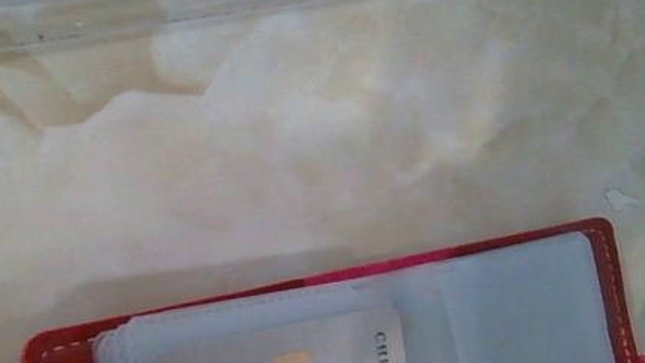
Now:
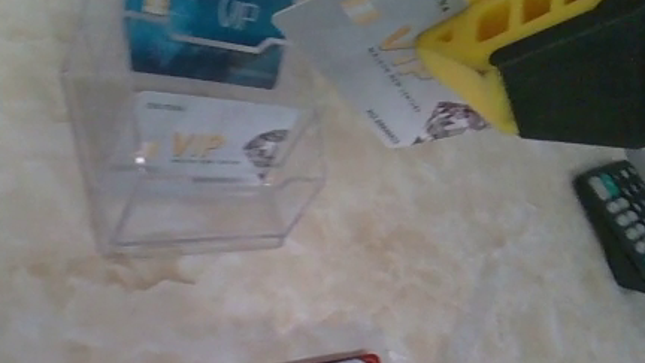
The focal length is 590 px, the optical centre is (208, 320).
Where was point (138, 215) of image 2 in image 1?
out of view
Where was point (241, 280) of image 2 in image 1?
[309, 72]
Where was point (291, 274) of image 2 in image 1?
[418, 48]
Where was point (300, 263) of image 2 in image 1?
[435, 23]
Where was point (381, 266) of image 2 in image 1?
[591, 15]
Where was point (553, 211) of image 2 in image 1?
out of view
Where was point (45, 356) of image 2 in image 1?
out of view
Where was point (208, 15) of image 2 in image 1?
out of view
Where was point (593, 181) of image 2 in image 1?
out of view
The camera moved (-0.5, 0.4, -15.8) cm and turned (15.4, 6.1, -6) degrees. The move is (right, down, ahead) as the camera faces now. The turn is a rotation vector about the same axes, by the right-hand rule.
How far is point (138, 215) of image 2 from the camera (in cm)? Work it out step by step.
Match in image 1: out of view, so can't triangulate
Depth ≈ 27.6 cm
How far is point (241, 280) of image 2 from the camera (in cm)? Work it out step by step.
Match in image 1: (309, 72)
Lens distortion: small
Corrected for the turn = (309, 72) rotated by (-15.4, -6.1, 6) degrees = (256, 253)
Parallax in y = 253 - 280 = -27 px
Pixels from centre = 253 - 320 = -67 px
Depth = (focal length × move down - pixels from centre × move ahead) / parallax = (590 × 0.4 - (-67) × (-15.8)) / (-27) = (236 - 1058.6) / (-27) = -822.6 / (-27) = 30.5 cm
